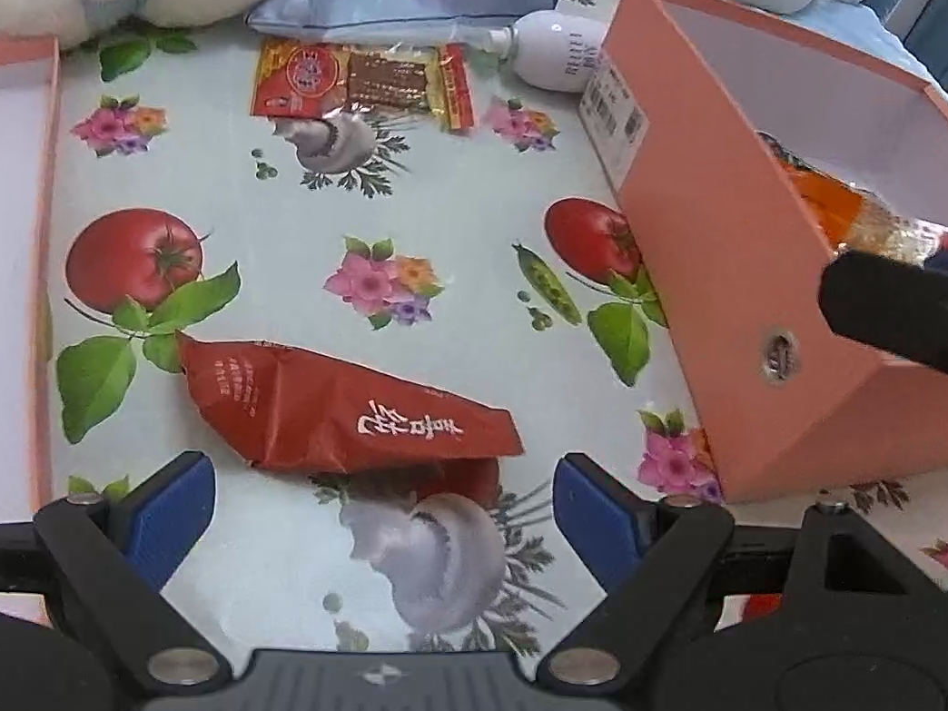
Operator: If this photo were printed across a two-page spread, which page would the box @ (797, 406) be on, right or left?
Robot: right
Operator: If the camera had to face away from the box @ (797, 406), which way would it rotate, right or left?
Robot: left
